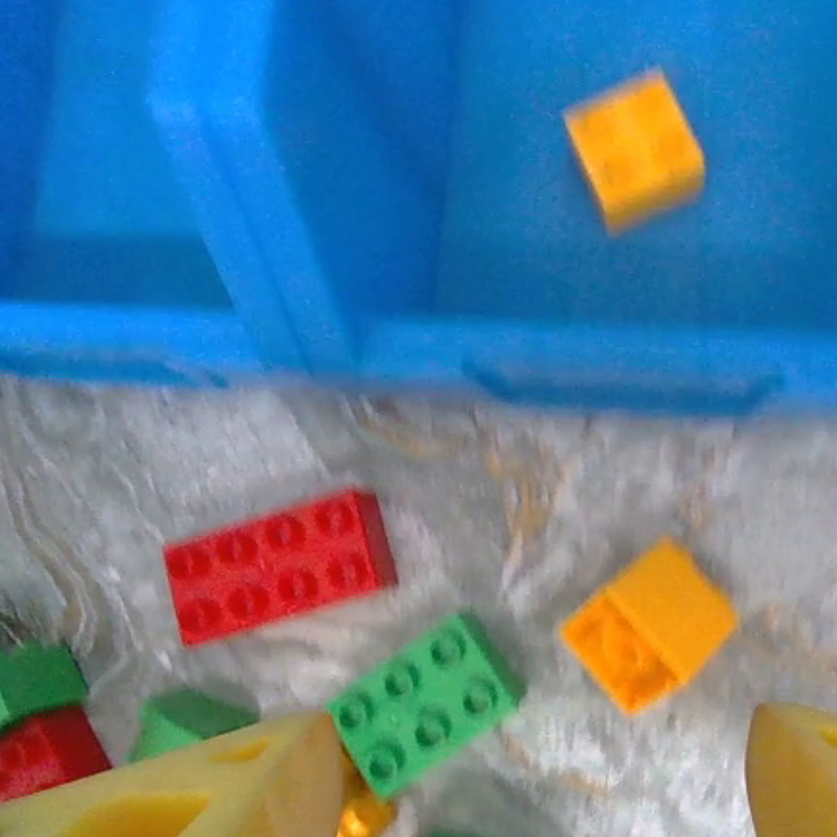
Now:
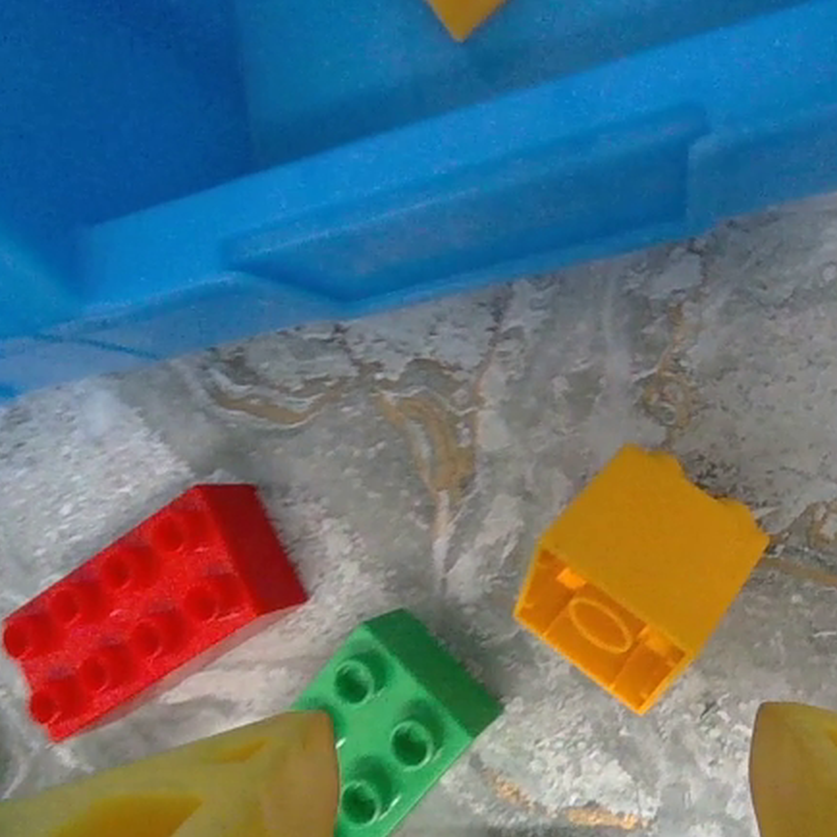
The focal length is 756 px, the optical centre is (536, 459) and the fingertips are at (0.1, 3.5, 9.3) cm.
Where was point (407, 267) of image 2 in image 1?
[556, 388]
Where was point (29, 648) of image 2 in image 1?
[188, 573]
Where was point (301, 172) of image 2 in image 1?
[528, 329]
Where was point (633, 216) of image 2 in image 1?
[709, 401]
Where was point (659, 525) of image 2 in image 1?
[677, 595]
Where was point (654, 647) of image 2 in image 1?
[654, 672]
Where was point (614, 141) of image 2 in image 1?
[726, 376]
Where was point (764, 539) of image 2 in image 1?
[735, 618]
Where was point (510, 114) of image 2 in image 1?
[667, 339]
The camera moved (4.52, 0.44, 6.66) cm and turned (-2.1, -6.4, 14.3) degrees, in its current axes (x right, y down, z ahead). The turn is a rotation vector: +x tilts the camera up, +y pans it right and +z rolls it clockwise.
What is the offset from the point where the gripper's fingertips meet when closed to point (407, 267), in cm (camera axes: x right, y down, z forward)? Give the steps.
In image 1: (556, 388)
Lens distortion: small
Without the rotation = (556, 388) rotated by (2.1, 6.4, -14.3) degrees = (619, 346)
Parallax in x = 619 - 407 = 212 px
Pixels from centre = 619 - 536 = 83 px
Depth = (focal length · move right - pixels from centre · move ahead) / parallax = (756 · 4.52 - 83 · 6.66) / 212 = (3417.12 - 552.78) / 212 = 2864.34 / 212 = 13.5 cm
Right of the camera = (x - centre x) · depth / focal length = (407 - 536) · 13.5 / 756 = -2.3 cm
Down from the camera = (y - centre y) · depth / focal length = (267 - 459) · 13.5 / 756 = -3.4 cm
From the fingertips = (right, down, depth) - fingertips = (-2.3, -3.4, 13.5) - (0.1, 3.5, 9.3) = (-2.4, -6.9, 4.2) cm
Would the fingertips close on that exact spot? no
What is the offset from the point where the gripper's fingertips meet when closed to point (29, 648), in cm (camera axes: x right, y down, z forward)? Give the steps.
In image 1: (188, 573)
Lens distortion: small
Without the rotation = (188, 573) rotated by (2.1, 6.4, -14.3) degrees = (320, 609)
Parallax in x = 320 - 29 = 291 px
Pixels from centre = 320 - 536 = -216 px
Depth = (focal length · move right - pixels from centre · move ahead) / parallax = (756 · 4.52 - (-216) · 6.66) / 291 = (3417.12 - (-1438.56)) / 291 = 4855.68 / 291 = 16.7 cm
Right of the camera ≈ -11.4 cm
Down from the camera ≈ 4.2 cm
From the fingertips = (right, down, depth) - fingertips = (-11.4, 4.2, 16.7) - (0.1, 3.5, 9.3) = (-11.5, 0.7, 7.4) cm
Would the fingertips close on that exact spot? no
